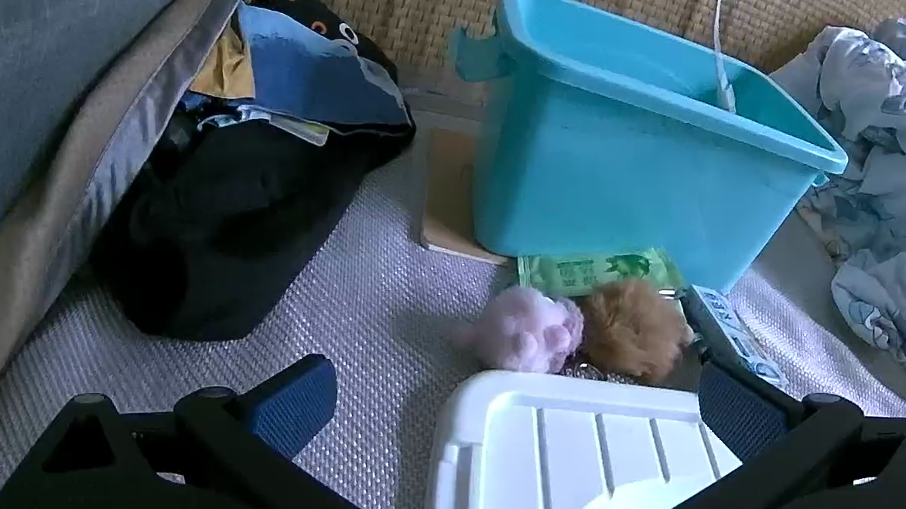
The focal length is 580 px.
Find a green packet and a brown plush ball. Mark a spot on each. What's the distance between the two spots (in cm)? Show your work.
Green packet: pixel (595, 268), depth ~ 37.7 cm
Brown plush ball: pixel (637, 326), depth ~ 32.1 cm
Difference across the image ~ 3.4 cm
Depth difference = 37.7 - 32.1 = 5.6 cm
Total distance = sqrt(difference across the image**2 + depth difference**2) = sqrt(3.4**2 + 5.6**2) = 6.6 cm
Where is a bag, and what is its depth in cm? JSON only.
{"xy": [254, 168], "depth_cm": 34.5}
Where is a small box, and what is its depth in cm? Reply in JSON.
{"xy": [730, 330], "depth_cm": 35.1}
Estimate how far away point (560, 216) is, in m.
0.38
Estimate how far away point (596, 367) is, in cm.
32.9
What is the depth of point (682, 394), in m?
0.31
